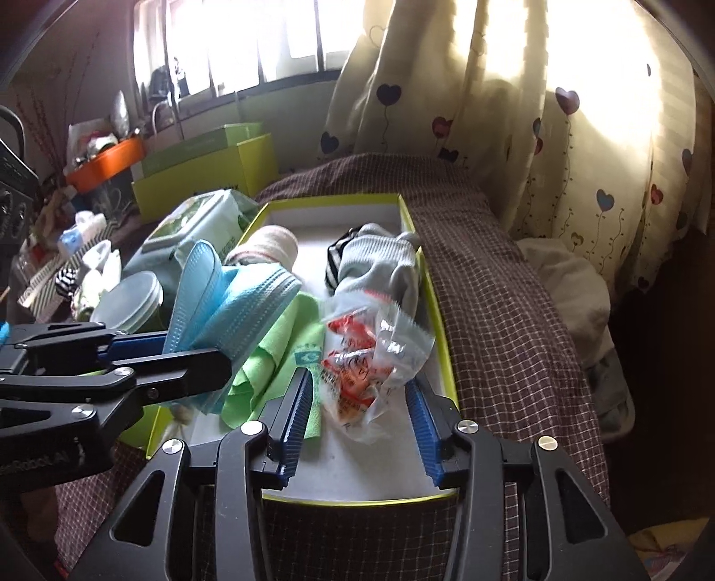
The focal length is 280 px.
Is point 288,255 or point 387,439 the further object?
point 288,255

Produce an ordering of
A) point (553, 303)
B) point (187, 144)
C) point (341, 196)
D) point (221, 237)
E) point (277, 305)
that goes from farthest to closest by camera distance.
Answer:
point (187, 144) → point (341, 196) → point (221, 237) → point (553, 303) → point (277, 305)

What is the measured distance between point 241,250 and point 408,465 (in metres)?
0.179

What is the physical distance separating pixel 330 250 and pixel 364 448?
15.8cm

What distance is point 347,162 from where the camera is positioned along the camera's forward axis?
37.1 centimetres

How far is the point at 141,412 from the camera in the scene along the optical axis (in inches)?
2.84

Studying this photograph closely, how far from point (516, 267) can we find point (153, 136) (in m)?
0.904

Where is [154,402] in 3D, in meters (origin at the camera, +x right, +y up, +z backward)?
(-0.075, -0.036, -0.076)

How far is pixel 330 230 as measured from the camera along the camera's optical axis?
295 millimetres

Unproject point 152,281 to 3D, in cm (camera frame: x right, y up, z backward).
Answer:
(-15.2, 1.6, -16.2)

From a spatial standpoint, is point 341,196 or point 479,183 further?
point 479,183

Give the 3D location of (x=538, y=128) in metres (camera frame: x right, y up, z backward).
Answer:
(0.339, 0.326, -0.351)

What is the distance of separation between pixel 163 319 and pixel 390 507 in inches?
7.67

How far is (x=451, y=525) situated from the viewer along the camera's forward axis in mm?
92

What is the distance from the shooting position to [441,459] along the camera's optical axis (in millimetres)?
68

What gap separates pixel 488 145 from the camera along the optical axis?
46.3 cm

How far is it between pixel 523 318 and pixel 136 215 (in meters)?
0.765

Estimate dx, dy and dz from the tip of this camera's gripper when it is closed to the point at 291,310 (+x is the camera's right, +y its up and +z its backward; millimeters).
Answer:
(-42, 32, -40)

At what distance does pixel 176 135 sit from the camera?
1.696 feet

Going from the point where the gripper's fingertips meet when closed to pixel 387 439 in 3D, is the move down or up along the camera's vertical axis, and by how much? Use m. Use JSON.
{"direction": "down", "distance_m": 0.036}

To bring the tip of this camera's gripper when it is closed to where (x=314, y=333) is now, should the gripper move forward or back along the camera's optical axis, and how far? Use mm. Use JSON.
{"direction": "forward", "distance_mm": 40}

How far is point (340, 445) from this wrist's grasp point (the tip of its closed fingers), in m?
0.041

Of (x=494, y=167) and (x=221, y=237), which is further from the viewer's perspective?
(x=494, y=167)

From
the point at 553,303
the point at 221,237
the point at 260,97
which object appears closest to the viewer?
the point at 553,303

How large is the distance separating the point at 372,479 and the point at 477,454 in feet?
0.249

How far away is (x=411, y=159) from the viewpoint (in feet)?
1.297

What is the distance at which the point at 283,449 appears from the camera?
0.072 meters
